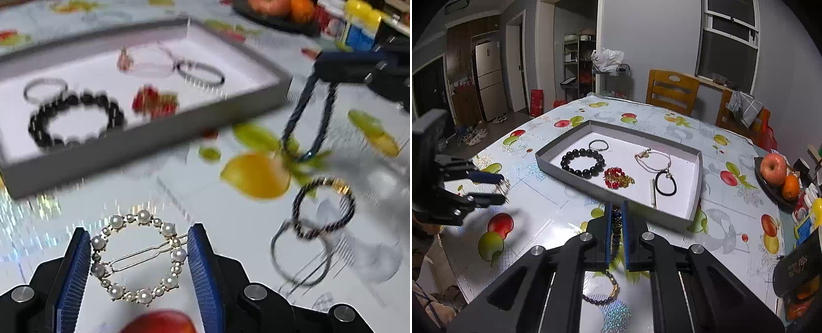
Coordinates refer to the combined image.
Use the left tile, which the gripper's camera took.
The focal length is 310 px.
The z-distance from the camera to point [166, 58] is 37.1 centimeters.
The z-distance from the camera to point [395, 70] is 15.4 centimeters.
The z-distance from the camera to the tray @ [141, 140] is 22.6 centimeters.
The z-distance from the camera to point [137, 7] is 53.6 centimeters.
The z-distance from the camera to point [295, 154] is 27.4 centimeters.
The z-distance from the camera to point [215, 169] is 24.7 centimeters.
